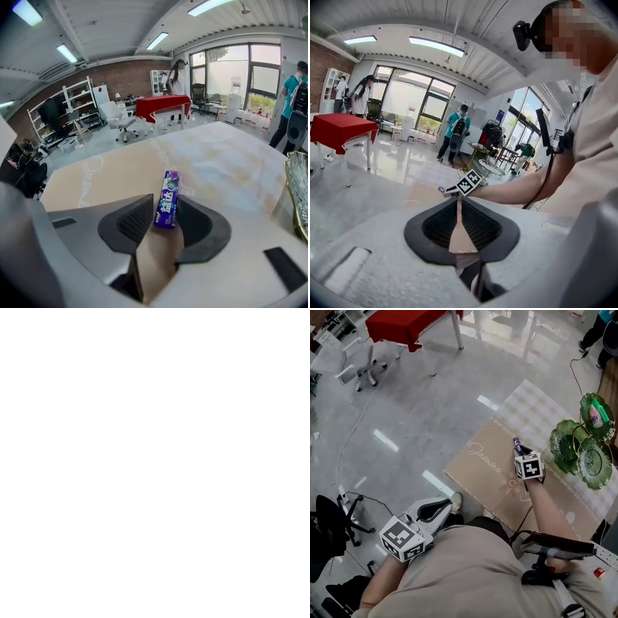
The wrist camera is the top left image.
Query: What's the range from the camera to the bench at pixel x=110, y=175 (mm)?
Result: 163
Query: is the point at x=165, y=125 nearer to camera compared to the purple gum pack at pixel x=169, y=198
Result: No
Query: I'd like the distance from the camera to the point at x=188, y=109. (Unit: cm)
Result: 125.6
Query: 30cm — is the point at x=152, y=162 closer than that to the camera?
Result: Yes
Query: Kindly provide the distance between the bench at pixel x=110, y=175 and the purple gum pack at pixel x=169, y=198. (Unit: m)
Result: 0.117
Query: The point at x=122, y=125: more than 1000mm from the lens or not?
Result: Yes
